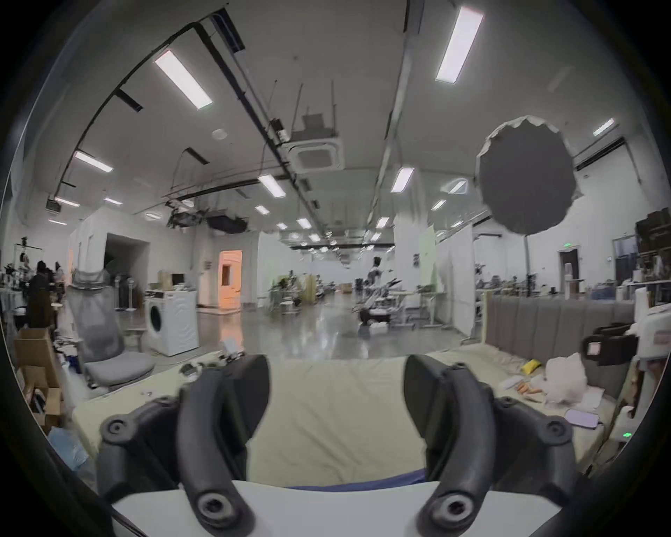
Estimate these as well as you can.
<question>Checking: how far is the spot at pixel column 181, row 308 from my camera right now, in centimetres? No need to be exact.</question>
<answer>Approximately 208 centimetres.</answer>
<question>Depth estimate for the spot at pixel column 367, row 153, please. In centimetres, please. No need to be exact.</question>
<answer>The depth is 575 centimetres.</answer>
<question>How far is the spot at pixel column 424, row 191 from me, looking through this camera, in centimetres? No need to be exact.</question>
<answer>That's 632 centimetres.</answer>
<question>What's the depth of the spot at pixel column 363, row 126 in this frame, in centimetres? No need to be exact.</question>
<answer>The camera is 456 centimetres from the spot at pixel column 363, row 126.</answer>
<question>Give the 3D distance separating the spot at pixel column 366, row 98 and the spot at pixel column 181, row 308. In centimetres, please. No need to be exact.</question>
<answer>558 centimetres or so.</answer>
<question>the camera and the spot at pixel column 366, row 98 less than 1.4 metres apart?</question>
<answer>No</answer>
